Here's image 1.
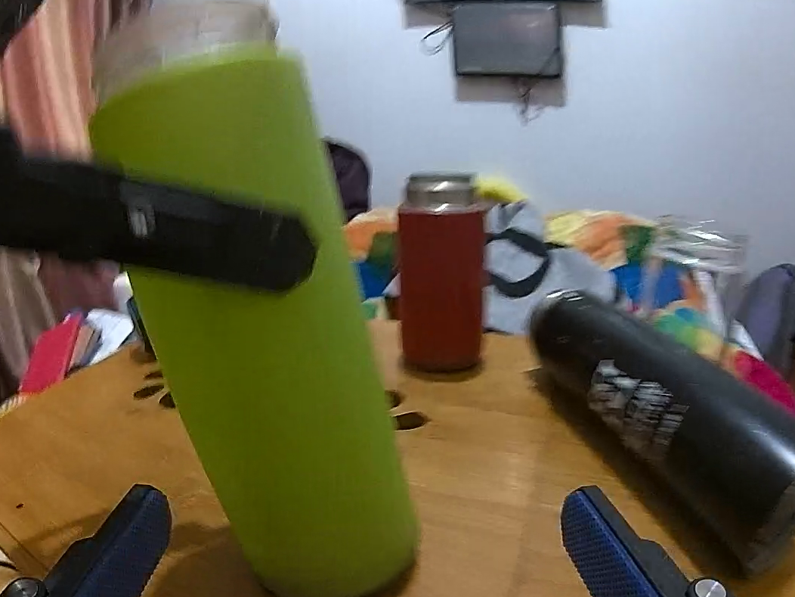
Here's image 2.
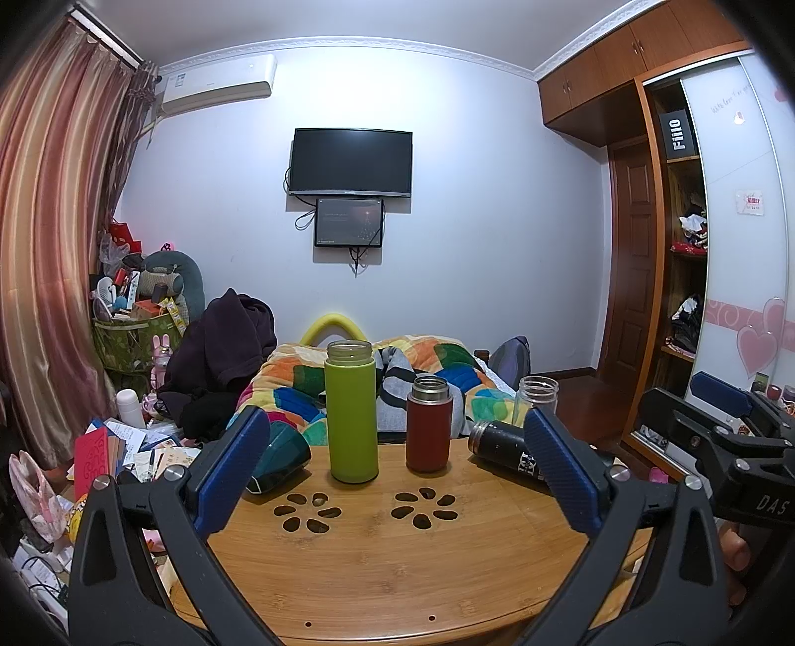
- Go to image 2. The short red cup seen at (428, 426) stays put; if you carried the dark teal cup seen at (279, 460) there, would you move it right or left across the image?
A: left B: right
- B
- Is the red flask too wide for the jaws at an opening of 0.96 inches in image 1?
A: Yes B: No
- A
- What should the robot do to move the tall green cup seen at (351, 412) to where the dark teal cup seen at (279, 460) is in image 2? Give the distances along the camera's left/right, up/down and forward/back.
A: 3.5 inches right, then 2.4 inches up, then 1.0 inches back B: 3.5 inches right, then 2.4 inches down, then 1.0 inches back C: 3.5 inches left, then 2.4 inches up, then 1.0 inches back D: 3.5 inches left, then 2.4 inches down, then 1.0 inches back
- D
